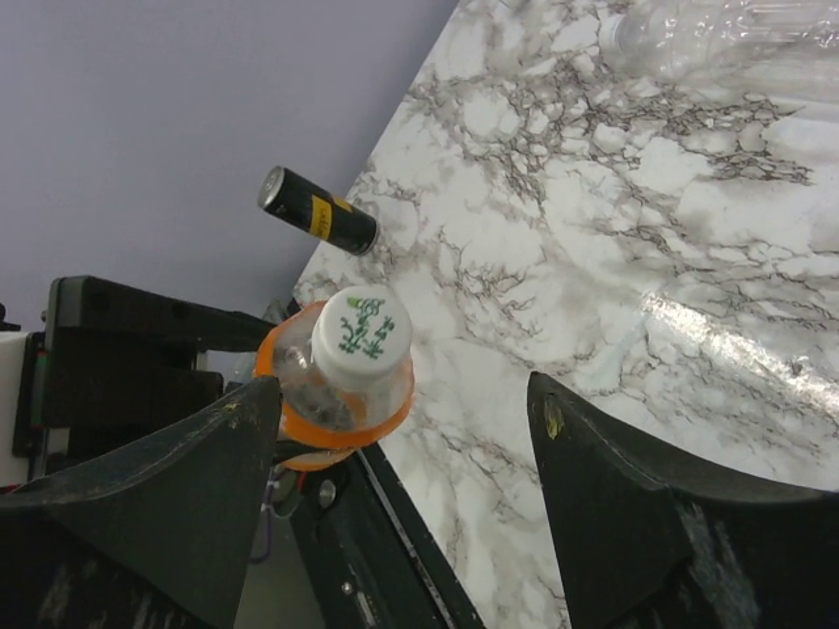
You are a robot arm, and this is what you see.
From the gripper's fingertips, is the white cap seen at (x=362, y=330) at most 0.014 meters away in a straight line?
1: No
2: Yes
1: No
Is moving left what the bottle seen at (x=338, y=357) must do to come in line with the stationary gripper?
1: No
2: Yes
1: No
